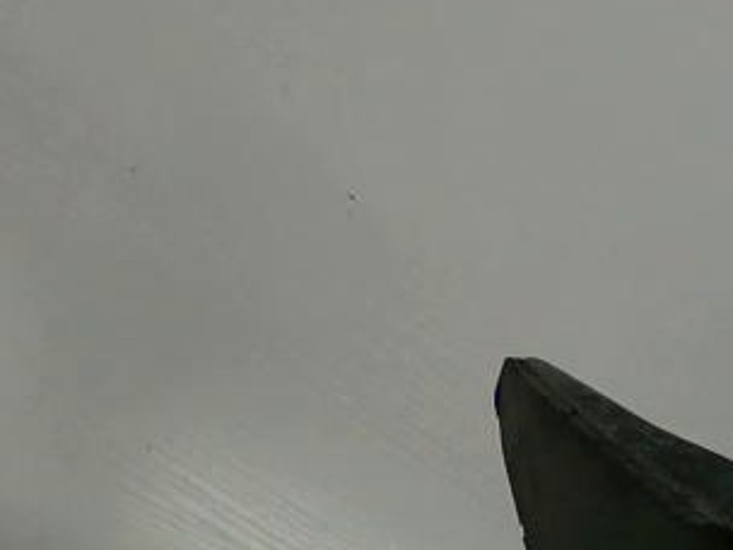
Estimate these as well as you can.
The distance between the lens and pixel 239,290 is 37 cm.
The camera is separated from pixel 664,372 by 47 cm.
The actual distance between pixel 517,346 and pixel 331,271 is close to 10 cm.
